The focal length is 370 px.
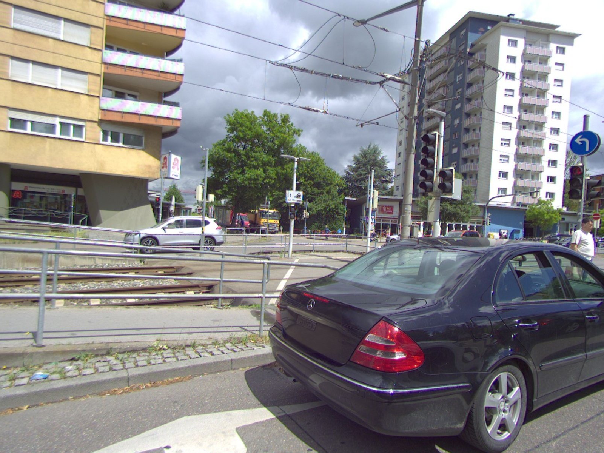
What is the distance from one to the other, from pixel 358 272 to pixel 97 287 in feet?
21.0

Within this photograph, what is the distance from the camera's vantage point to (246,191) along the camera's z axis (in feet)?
99.4

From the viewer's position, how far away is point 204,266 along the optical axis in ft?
37.2

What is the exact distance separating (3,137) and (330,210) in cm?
4583

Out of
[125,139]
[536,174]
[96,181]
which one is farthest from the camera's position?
[536,174]

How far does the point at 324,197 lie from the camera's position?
61765 mm

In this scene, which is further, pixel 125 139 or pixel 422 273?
pixel 125 139

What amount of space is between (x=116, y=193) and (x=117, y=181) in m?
0.75

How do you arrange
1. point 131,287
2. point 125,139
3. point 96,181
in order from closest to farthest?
point 131,287, point 96,181, point 125,139

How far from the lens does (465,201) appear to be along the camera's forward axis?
50.8 m

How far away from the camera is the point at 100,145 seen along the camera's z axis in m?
22.8

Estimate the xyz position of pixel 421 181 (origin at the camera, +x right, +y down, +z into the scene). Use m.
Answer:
(2.83, -1.03, 8.95)

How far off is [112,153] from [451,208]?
41198 millimetres

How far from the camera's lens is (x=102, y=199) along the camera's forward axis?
2400 centimetres

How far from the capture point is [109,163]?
2303 cm

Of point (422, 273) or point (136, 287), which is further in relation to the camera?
point (136, 287)

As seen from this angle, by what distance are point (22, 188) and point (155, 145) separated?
9.49m

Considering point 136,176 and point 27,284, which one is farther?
point 136,176

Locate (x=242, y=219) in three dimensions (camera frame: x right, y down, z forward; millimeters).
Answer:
(-6085, -704, 37765)

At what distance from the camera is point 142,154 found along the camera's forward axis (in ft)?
78.6

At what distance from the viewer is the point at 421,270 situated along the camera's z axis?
14.7 feet

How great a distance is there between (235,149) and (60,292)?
2504cm

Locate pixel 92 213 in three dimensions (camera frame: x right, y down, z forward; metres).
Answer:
(-13.79, -0.83, 24.06)
